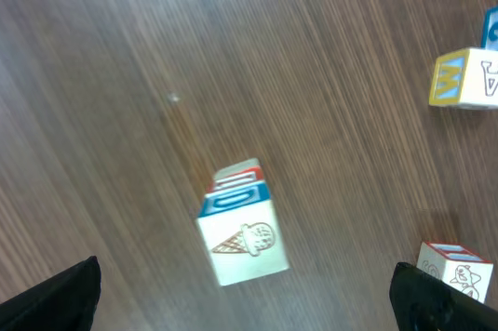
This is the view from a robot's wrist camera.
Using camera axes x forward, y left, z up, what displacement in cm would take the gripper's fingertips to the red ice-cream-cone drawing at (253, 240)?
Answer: (2.0, -0.3, 0.7)
